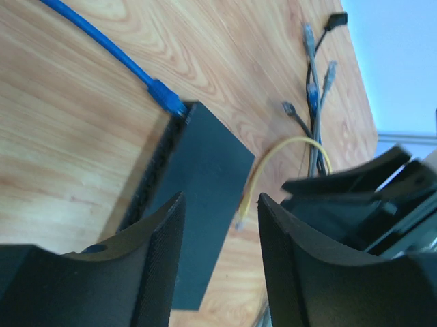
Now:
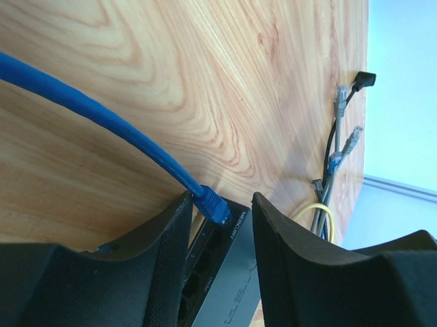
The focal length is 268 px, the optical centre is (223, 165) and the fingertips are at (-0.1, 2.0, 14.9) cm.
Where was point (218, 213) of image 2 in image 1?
[172, 103]
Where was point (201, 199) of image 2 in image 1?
[152, 86]
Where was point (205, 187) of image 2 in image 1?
[156, 79]
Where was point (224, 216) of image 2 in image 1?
[178, 108]
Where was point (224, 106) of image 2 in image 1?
[167, 25]
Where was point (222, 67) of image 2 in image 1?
out of view
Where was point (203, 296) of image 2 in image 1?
[167, 165]
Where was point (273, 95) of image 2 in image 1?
[220, 22]
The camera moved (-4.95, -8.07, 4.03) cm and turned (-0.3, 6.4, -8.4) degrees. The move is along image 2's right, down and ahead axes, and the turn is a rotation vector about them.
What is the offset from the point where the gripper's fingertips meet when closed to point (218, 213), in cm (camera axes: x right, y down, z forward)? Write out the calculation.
In image 1: (172, 103)
Lens distortion: small
Corrected for the turn = (172, 103) rotated by (0.3, -6.4, 8.4) degrees = (150, 91)
Parallax in y = 91 - 213 = -122 px
Pixels from centre = 91 - 165 = -74 px
Depth = (focal length * move down - pixels from centre * move ahead) / parallax = (268 * (-8.07) - (-74) * 4.03) / (-122) = (-2162.76 - (-298.22)) / (-122) = -1864.54 / (-122) = 15.3 cm
Right of the camera = (x - centre x) * depth / focal length = (218 - 223) * 15.3 / 268 = -0.3 cm
Down from the camera = (y - centre y) * depth / focal length = (213 - 165) * 15.3 / 268 = 2.7 cm
Offset = (right, down, depth) - fingertips = (-0.3, 2.7, 15.3) - (-0.1, 2.0, 14.9) = (-0.2, 0.7, 0.4) cm
If I closed now, would that point be between the fingertips? yes
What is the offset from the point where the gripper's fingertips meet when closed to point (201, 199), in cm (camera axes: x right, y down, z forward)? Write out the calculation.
In image 1: (152, 86)
Lens distortion: small
Corrected for the turn = (152, 86) rotated by (0.3, -6.4, 8.4) degrees = (132, 70)
Parallax in y = 70 - 199 = -129 px
Pixels from centre = 70 - 165 = -95 px
Depth = (focal length * move down - pixels from centre * move ahead) / parallax = (268 * (-8.07) - (-95) * 4.03) / (-129) = (-2162.76 - (-382.85)) / (-129) = -1779.91 / (-129) = 13.8 cm
Right of the camera = (x - centre x) * depth / focal length = (201 - 223) * 13.8 / 268 = -1.1 cm
Down from the camera = (y - centre y) * depth / focal length = (199 - 165) * 13.8 / 268 = 1.8 cm
Offset = (right, down, depth) - fingertips = (-1.1, 1.8, 13.8) - (-0.1, 2.0, 14.9) = (-1.0, -0.2, -1.1) cm
If I closed now, would that point be between the fingertips? maybe
